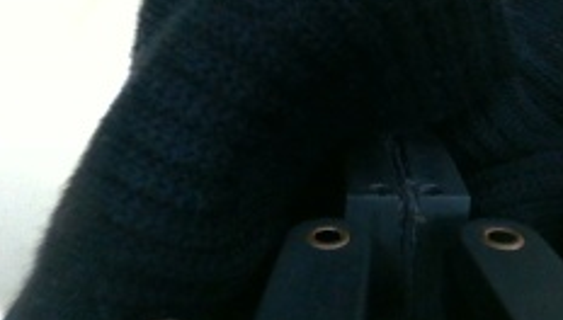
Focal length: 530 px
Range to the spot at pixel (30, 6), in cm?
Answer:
14.2
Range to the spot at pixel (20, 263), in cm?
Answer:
15.1
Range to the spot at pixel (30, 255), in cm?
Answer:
15.1
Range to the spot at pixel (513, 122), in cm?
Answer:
8.9
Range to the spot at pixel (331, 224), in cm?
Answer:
7.6
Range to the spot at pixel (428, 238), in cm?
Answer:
7.8
